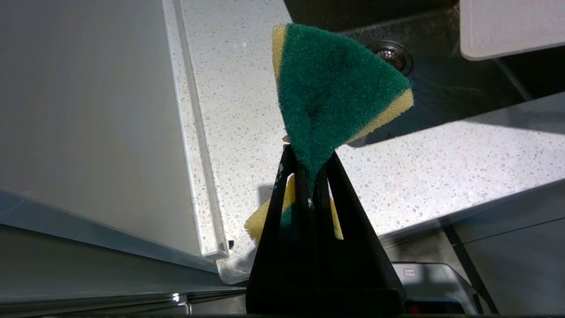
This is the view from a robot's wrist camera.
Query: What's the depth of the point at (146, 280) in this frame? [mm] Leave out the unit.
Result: 206
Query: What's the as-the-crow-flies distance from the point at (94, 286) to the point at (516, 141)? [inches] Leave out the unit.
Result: 16.6
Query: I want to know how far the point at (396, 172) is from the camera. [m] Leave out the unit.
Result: 0.317
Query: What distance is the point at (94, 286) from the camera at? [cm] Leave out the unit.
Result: 15.6
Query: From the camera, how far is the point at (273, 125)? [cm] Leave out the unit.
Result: 35.5
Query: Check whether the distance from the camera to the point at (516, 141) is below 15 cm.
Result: No
